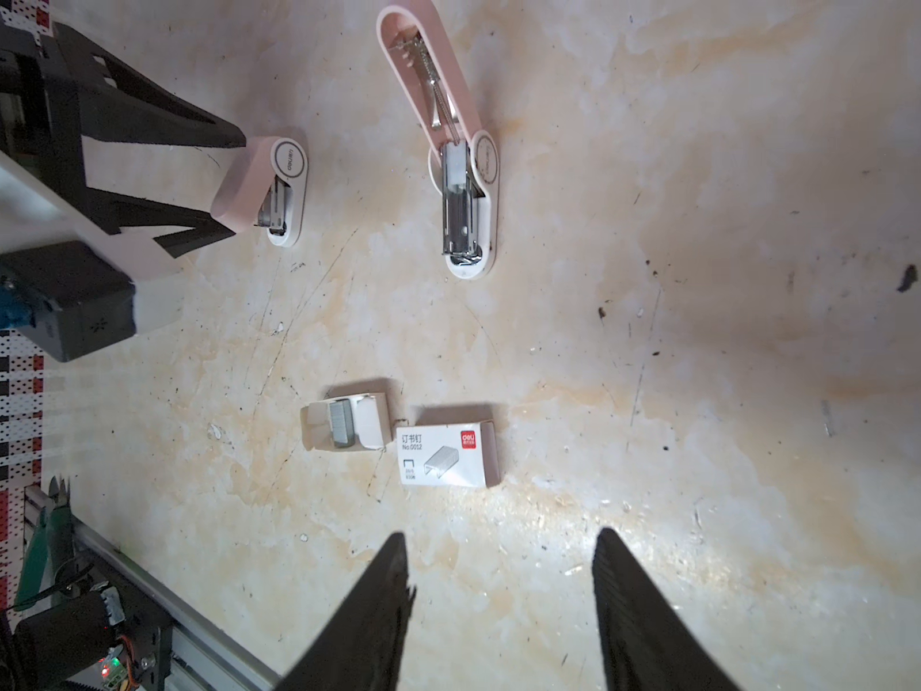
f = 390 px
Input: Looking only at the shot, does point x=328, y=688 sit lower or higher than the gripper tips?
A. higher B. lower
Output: B
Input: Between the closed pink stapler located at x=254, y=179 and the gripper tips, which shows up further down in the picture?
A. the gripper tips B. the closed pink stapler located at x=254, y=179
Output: A
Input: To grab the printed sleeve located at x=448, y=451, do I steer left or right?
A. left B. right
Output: A
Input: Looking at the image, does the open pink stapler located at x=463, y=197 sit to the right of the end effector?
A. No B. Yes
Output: A
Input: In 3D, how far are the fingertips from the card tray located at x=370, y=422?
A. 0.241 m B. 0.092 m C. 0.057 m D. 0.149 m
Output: D
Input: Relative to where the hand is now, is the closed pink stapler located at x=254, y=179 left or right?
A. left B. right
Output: A
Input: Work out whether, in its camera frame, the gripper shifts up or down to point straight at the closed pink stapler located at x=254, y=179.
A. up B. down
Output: A
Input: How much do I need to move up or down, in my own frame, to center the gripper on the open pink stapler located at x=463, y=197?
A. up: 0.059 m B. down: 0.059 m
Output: A
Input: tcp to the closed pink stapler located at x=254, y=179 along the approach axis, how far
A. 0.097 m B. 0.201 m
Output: B
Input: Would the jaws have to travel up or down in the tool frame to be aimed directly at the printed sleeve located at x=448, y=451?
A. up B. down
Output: B
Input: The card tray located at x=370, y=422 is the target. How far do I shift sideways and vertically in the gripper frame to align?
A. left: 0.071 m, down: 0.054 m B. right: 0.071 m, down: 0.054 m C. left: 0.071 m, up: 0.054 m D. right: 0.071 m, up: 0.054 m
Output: A
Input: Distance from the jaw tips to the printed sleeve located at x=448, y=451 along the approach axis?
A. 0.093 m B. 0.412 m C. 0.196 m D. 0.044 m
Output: A
